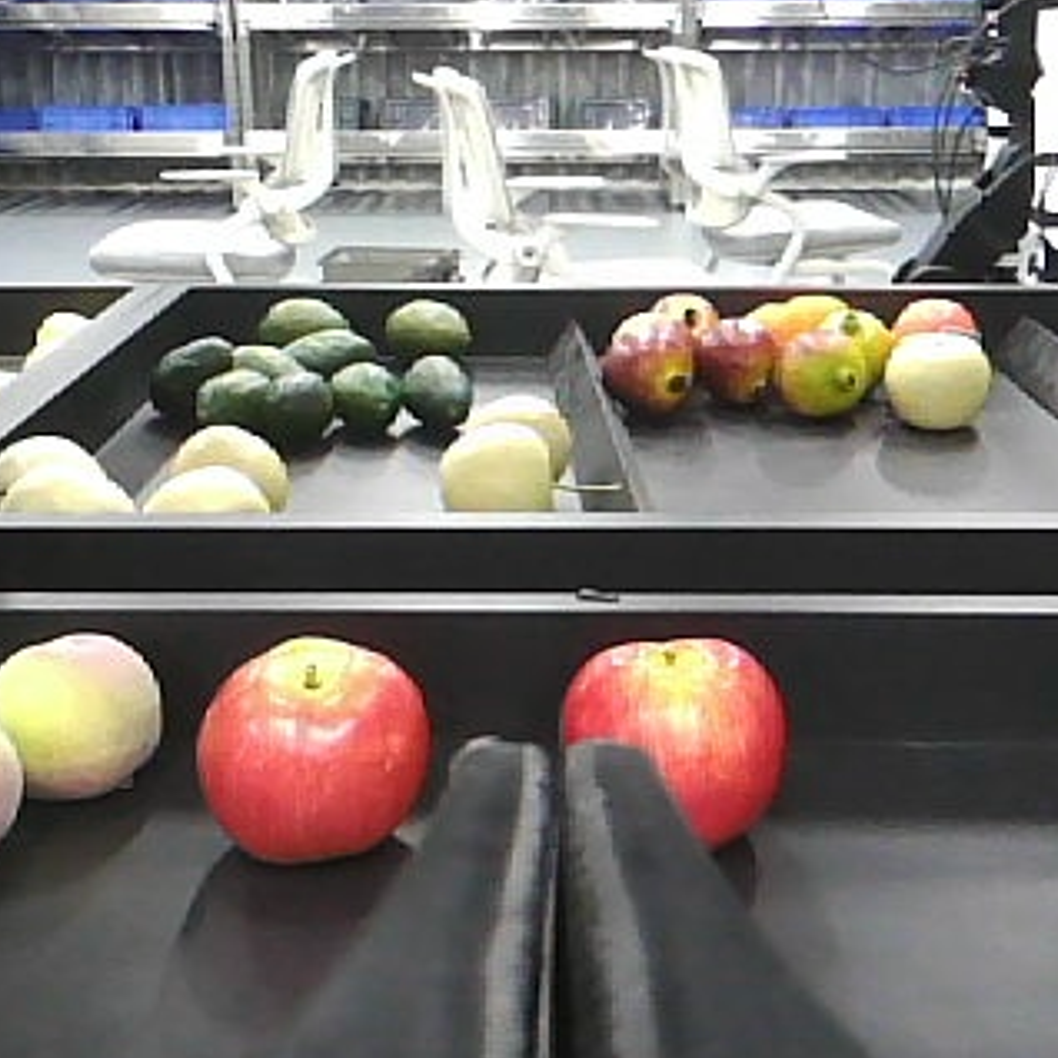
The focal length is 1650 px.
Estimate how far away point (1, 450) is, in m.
1.094
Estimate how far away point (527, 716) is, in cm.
81.6
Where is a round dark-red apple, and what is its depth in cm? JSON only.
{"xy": [311, 740], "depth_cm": 67.2}
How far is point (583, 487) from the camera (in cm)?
109.9
